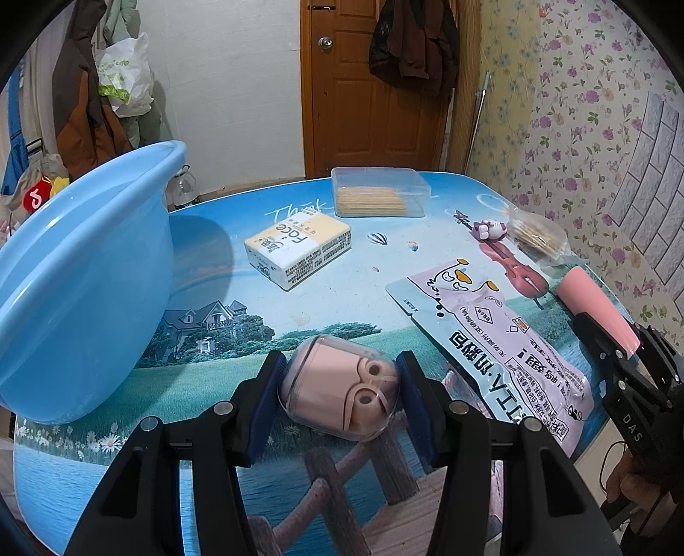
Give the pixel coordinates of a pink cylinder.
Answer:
(597, 306)

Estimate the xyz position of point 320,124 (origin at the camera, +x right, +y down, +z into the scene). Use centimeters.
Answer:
(-11.3, -90.5, 123.4)

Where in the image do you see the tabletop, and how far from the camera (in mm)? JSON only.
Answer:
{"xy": [342, 300], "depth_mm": 162}

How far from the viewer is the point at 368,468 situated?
9.2 cm

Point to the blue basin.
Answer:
[81, 278]

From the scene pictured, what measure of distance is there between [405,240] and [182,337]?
18.0 cm

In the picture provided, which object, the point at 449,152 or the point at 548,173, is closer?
the point at 548,173

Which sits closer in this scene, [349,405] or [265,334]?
[349,405]

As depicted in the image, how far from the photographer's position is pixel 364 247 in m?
0.202

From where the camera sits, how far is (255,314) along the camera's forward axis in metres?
0.153

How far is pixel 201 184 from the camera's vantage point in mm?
1299

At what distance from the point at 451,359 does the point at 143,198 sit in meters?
0.163

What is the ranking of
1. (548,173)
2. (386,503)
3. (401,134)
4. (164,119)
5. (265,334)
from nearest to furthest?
(386,503), (265,334), (548,173), (164,119), (401,134)

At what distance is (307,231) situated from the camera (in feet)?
0.582

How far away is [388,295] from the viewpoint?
16.5 centimetres

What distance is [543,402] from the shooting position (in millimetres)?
97

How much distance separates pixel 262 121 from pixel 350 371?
1469 millimetres

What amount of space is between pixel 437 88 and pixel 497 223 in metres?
1.333

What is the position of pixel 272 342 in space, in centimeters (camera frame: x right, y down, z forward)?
(-3.7, 2.9, 13.9)

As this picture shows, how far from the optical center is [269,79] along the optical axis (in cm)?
98.8
